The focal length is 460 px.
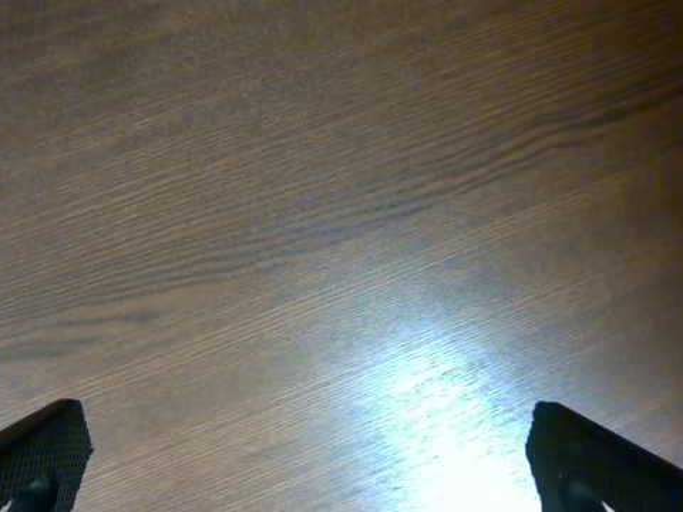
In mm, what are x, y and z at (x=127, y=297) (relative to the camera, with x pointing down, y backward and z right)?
(22, -238, -114)

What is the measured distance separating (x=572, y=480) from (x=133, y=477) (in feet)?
0.820

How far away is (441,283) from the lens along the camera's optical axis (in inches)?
10.99

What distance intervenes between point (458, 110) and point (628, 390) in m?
0.223

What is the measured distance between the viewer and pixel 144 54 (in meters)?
0.221

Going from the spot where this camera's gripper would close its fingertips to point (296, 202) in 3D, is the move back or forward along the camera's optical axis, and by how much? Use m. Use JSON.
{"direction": "forward", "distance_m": 0.156}

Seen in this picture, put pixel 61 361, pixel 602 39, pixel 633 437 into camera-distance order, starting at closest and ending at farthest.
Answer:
pixel 61 361 < pixel 602 39 < pixel 633 437

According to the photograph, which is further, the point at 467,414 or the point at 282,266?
the point at 467,414

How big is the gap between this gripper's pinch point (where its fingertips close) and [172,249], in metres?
0.170

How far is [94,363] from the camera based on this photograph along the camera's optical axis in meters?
0.239

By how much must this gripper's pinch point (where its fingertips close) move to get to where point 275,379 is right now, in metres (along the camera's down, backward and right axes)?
(0.037, -0.170, -0.030)

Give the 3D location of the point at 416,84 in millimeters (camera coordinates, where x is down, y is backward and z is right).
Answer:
(-94, -256, 40)

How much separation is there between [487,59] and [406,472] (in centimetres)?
25.3

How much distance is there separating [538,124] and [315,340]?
0.180 meters

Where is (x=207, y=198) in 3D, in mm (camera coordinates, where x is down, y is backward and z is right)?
(-30, -239, -71)

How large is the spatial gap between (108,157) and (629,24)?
30.2 centimetres

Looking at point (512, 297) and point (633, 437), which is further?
point (633, 437)

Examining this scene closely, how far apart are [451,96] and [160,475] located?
0.893 feet

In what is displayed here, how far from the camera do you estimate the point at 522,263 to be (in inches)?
11.41

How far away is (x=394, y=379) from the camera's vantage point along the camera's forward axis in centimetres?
28.3

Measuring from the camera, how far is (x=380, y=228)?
0.264 m

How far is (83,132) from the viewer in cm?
21.9

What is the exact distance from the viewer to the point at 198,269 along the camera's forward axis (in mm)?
244

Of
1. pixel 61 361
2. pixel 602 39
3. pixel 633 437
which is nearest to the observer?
pixel 61 361

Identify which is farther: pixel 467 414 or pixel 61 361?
pixel 467 414

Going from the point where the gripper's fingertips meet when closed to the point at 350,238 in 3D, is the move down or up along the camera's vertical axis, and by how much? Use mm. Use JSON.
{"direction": "up", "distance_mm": 45}

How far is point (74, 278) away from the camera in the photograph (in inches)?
9.04
